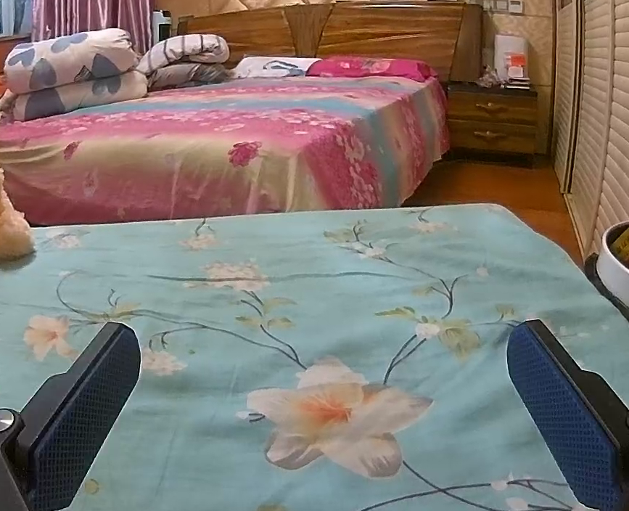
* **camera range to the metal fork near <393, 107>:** Not in the image.
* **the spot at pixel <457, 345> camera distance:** 32 centimetres.
